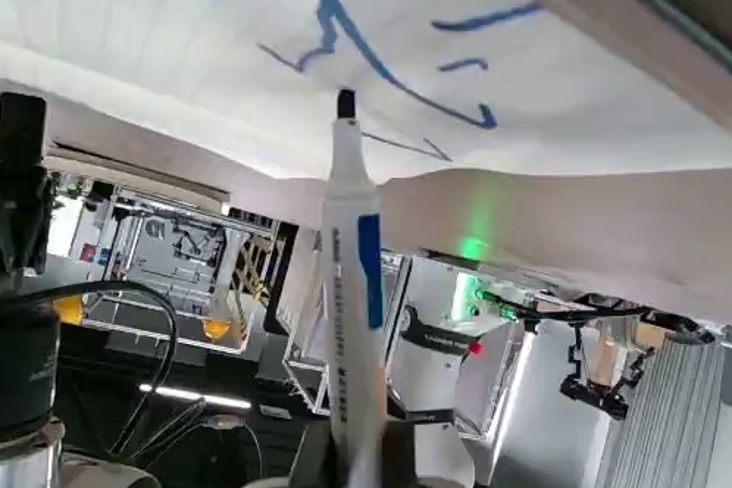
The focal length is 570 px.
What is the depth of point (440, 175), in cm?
25.0
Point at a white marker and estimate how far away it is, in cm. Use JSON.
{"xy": [350, 206], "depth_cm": 12.6}
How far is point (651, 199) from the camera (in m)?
0.183
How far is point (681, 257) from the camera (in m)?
0.277
